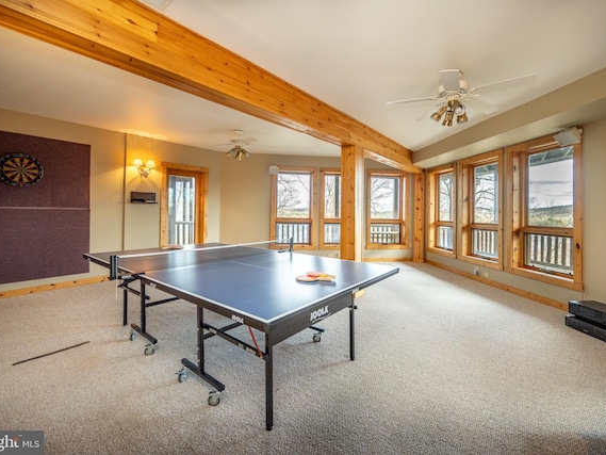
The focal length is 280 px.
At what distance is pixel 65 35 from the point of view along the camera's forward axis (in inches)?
62.5

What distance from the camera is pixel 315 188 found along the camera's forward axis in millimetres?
6771

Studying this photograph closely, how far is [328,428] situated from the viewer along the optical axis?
5.16 feet

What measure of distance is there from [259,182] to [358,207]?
3.20m

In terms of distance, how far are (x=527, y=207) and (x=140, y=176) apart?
6611 millimetres

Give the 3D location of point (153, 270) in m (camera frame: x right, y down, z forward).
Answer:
(-1.19, 0.34, 2.26)

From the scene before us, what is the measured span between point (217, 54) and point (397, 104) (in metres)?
1.73

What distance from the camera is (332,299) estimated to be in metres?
1.62

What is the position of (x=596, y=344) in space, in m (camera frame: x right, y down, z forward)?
(2.75, 1.10, 2.52)

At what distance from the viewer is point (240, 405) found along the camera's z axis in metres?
1.78

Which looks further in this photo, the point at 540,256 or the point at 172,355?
the point at 540,256

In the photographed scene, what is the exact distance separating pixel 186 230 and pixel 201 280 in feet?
15.0

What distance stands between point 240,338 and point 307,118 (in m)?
2.45

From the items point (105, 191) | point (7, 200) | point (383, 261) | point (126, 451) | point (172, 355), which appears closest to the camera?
point (126, 451)

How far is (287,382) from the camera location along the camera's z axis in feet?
6.56

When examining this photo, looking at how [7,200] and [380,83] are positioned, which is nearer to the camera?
[380,83]

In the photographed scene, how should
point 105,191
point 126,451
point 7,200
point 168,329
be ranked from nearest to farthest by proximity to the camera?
point 126,451
point 168,329
point 7,200
point 105,191

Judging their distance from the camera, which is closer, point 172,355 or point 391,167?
point 172,355

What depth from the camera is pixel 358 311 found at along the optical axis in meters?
3.38

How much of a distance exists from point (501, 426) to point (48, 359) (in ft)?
10.7

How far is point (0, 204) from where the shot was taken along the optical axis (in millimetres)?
3939

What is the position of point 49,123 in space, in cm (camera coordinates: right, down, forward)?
(-376, -155, 426)

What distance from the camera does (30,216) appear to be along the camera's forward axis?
164 inches
